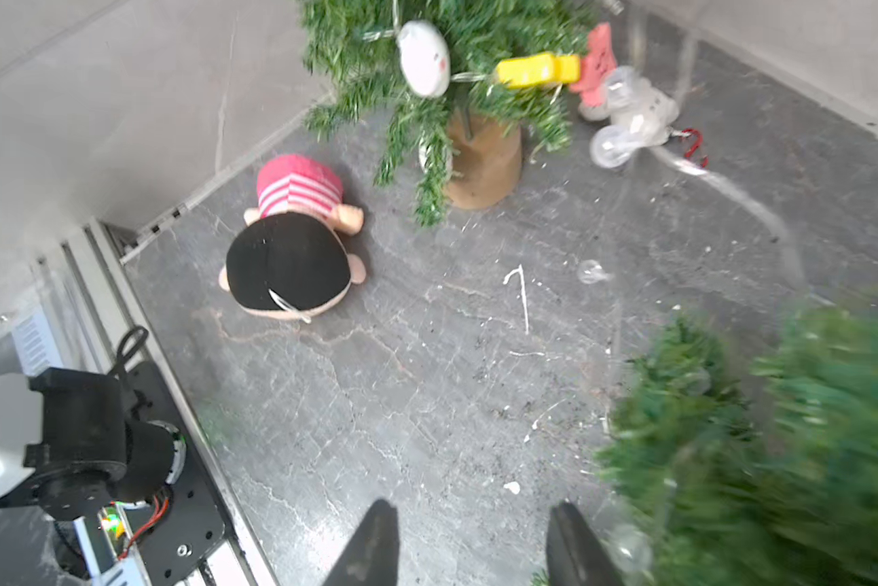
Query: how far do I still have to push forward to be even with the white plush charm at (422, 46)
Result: 250 mm
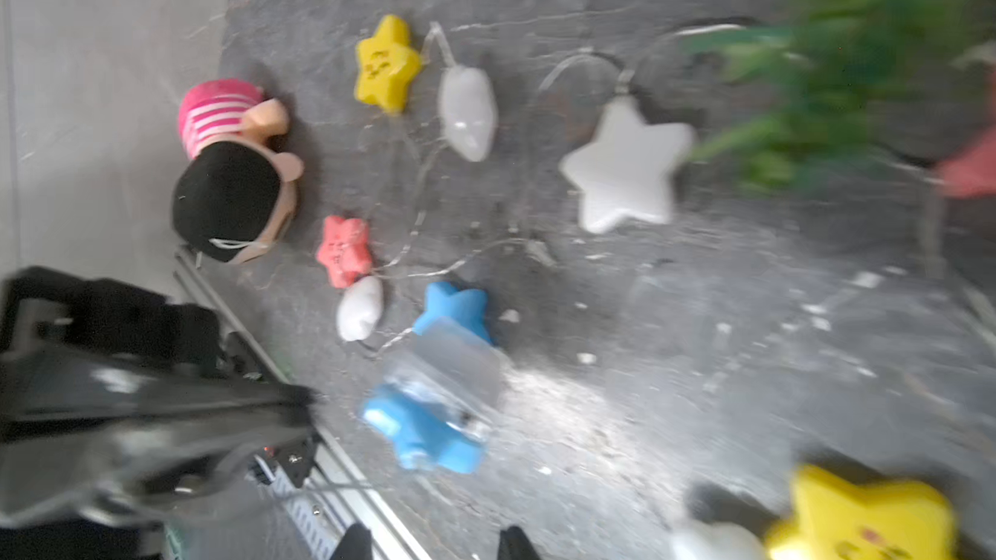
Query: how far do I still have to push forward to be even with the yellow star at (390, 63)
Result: 266 mm
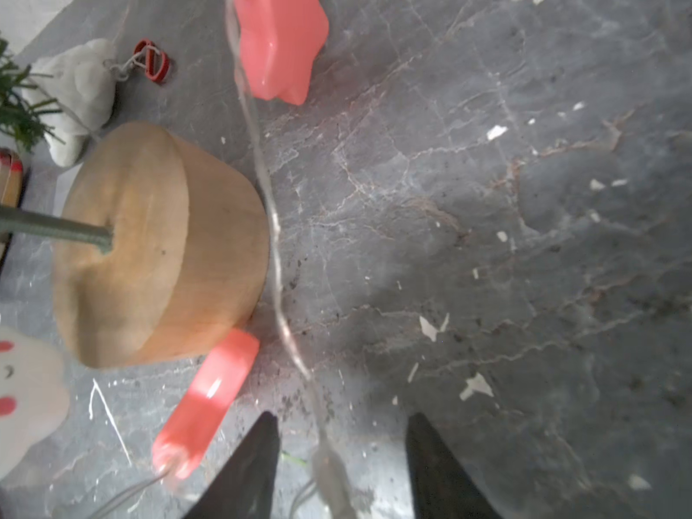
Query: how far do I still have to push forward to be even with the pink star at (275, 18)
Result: 90 mm
